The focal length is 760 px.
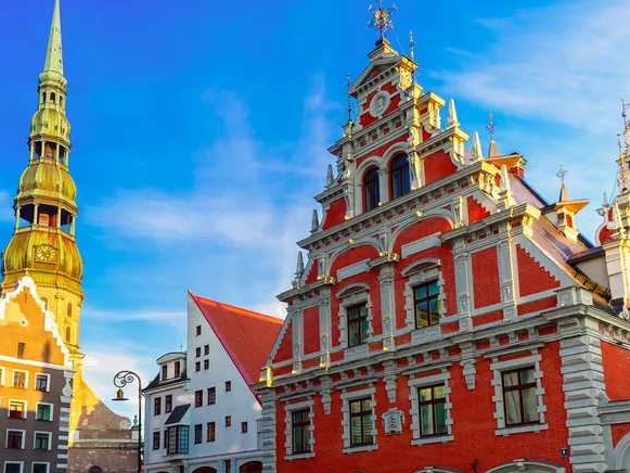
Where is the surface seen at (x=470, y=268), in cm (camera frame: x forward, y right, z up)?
(2733, 547, -114)

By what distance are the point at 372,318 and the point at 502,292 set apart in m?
6.07

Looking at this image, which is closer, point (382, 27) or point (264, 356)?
point (382, 27)

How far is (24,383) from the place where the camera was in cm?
5707

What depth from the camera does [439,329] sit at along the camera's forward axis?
90.3ft

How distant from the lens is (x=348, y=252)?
3251cm

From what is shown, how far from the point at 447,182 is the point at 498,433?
926 centimetres

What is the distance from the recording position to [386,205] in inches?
1213

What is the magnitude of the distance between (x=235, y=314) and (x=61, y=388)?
15.3 m

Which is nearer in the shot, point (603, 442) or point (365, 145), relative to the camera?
point (603, 442)

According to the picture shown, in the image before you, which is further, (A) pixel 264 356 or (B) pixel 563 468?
(A) pixel 264 356

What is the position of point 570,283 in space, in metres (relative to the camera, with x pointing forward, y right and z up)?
(24.00, 7.88, -1.46)

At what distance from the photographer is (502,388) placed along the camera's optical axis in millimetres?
25067

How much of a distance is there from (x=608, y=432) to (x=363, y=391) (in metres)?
9.87

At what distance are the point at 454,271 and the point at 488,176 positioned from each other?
3.68m

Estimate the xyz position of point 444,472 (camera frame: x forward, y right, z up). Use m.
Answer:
(25.76, 4.34, -7.95)

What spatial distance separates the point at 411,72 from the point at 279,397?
15.3 metres

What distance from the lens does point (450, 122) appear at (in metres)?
29.8

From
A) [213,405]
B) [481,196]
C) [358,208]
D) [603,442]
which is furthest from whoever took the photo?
[213,405]

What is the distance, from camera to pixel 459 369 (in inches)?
1042

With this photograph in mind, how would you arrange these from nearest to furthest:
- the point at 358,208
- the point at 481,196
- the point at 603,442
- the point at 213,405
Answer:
the point at 603,442
the point at 481,196
the point at 358,208
the point at 213,405

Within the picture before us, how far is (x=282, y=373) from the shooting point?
33947 mm

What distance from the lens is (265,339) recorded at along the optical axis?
2480 inches
